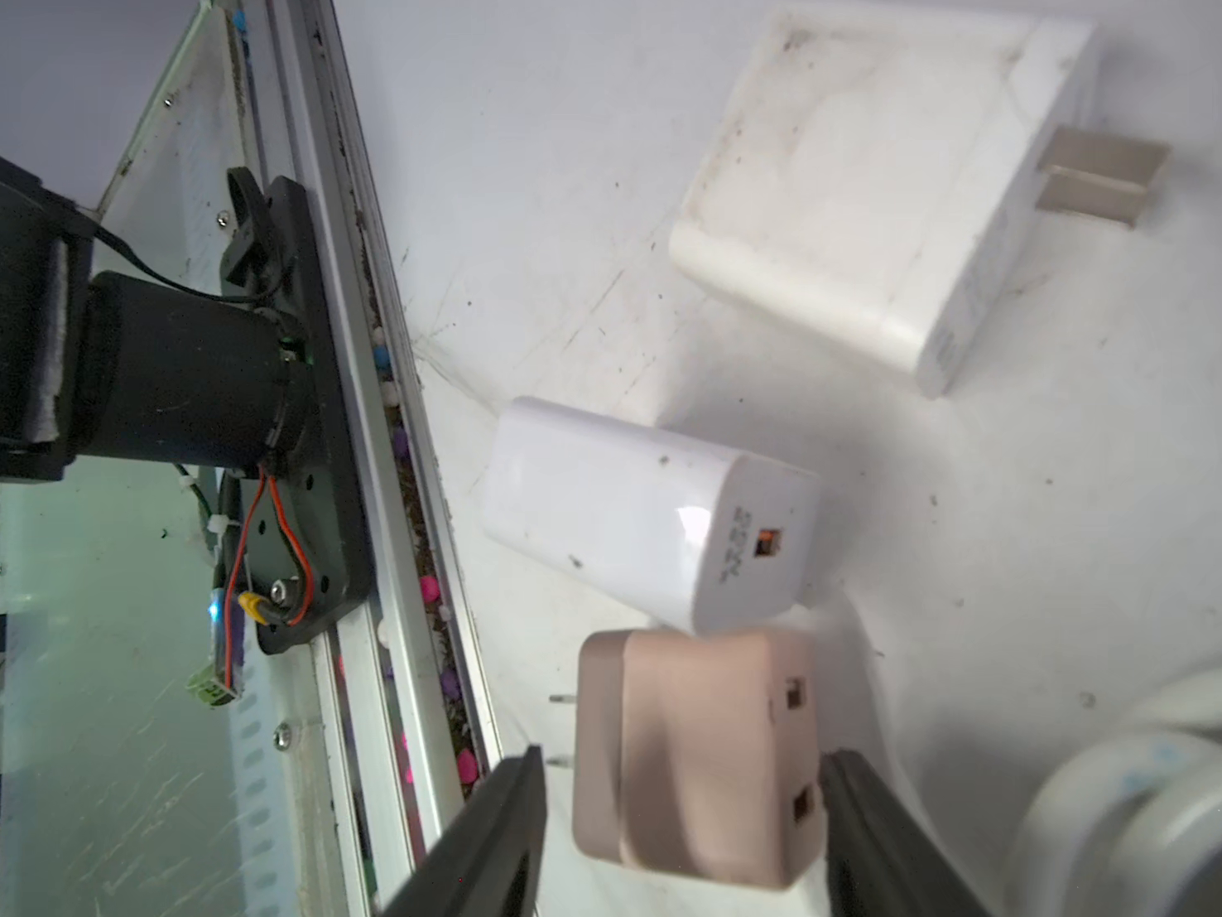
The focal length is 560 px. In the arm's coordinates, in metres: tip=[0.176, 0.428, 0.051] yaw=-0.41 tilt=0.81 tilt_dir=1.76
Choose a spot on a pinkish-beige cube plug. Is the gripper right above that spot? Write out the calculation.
Pinkish-beige cube plug: at (707, 755)
Spot straight below the gripper: (698, 771)
Error right in the image ~ 0.002 m
Error up in the image ~ 0.003 m
Image right, in the arm's axes = (cos(yaw), sin(yaw)) = (cos(-0.41), sin(-0.41)) = (0.917, -0.399)
Image up, in the arm's axes = (-sin(yaw), cos(yaw)) = (0.399, 0.917)
Move = error right * image right + error up * image up = 0.002 * (0.917, -0.399) + 0.003 * (0.399, 0.917) = (0.003, 0.002) m
New position = tip + move = (0.176, 0.428) + (0.003, 0.002) = (0.179, 0.430) m
Distance to move = sqrt(0.003**2 + 0.002**2) = 0.004 m
Lined up (within 0.02 m)? 0.004 < 0.02, so yes
